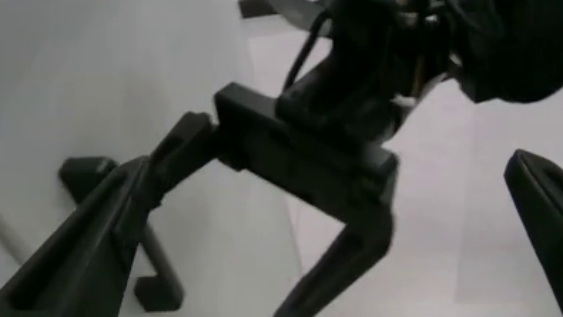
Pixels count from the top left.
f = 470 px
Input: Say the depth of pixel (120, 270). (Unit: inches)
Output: Approximately 4.1 in.
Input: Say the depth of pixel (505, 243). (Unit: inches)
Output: Approximately 35.9 in.
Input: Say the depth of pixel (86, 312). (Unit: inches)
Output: Approximately 3.4 in.
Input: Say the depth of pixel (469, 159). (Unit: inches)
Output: Approximately 43.9 in.
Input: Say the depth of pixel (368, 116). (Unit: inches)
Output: Approximately 9.3 in.
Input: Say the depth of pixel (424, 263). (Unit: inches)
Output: Approximately 35.7 in.
